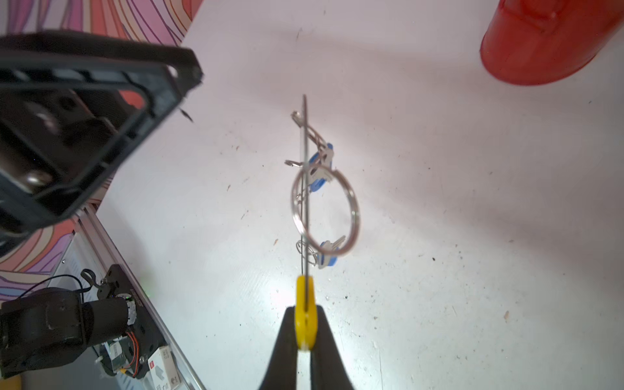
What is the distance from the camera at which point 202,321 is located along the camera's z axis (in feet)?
1.07

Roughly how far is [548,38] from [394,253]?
21.2 centimetres

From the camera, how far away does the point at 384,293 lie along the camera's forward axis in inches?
9.33

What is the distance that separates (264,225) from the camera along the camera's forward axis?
1.037 ft

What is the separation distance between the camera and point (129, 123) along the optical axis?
0.10 metres

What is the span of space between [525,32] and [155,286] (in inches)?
22.00

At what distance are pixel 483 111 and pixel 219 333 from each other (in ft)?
1.38

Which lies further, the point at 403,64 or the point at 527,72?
the point at 403,64

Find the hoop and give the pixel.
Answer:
(305, 188)

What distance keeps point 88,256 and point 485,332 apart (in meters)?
0.70

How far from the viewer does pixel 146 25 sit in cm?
48.0

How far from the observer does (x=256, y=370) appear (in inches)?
10.98

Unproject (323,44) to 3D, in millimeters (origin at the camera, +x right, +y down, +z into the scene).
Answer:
(38, -215, 335)

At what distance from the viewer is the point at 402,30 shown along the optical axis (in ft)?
0.94

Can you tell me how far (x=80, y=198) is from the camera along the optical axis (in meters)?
0.10

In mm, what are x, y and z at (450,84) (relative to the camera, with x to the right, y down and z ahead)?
(174, -118, 250)

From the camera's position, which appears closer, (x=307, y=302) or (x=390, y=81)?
(x=307, y=302)
